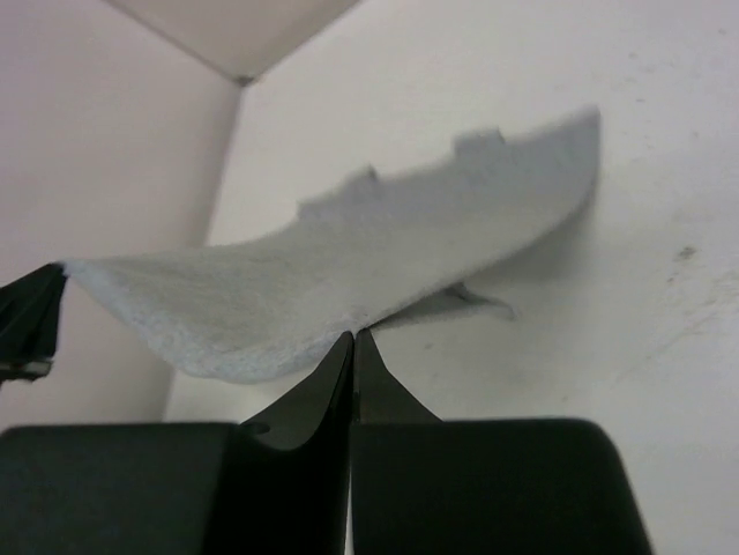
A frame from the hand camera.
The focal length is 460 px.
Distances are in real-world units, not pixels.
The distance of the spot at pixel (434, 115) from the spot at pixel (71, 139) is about 0.616 meters.
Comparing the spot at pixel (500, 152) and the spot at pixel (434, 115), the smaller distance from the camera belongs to the spot at pixel (500, 152).
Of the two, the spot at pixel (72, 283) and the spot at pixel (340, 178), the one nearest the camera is the spot at pixel (340, 178).
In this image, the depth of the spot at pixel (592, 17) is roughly 0.370 meters.
